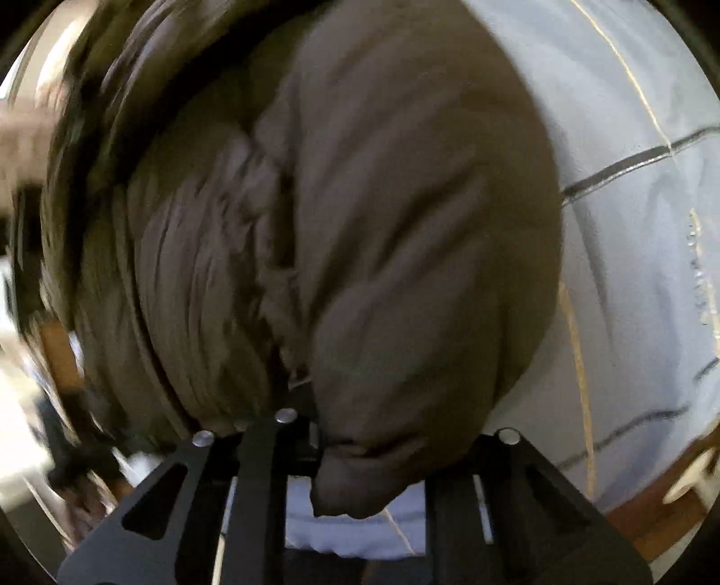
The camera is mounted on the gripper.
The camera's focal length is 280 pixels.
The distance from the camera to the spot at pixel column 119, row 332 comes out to 17 centimetres.
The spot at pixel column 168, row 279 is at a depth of 13 centimetres.
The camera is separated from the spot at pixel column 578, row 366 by 10 centimetres.
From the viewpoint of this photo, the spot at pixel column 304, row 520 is 17 centimetres away.
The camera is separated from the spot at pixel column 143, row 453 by 26 centimetres.
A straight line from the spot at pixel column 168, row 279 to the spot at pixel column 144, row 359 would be 8 centimetres long.
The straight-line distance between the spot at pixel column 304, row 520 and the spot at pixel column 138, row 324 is 21 centimetres.
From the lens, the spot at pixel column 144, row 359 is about 16 centimetres away.
